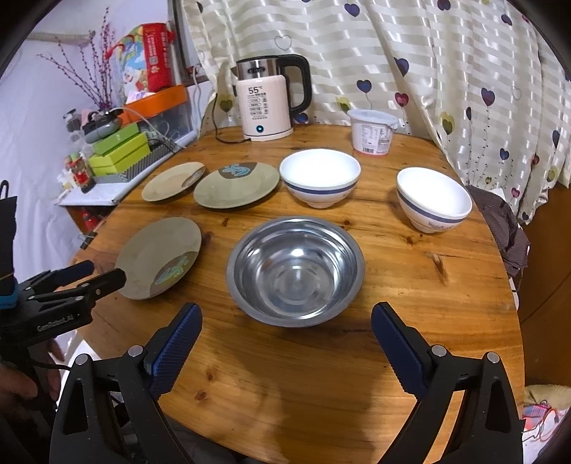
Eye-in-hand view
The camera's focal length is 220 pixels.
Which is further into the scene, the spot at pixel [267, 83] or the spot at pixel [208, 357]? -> That would be the spot at pixel [267, 83].
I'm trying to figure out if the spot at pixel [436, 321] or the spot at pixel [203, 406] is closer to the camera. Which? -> It looks like the spot at pixel [203, 406] is nearer.
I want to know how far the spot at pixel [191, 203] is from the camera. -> Somewhere near 36.6cm.
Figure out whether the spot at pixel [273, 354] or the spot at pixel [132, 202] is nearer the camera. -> That would be the spot at pixel [273, 354].
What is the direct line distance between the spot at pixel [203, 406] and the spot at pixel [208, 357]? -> 4.9cm
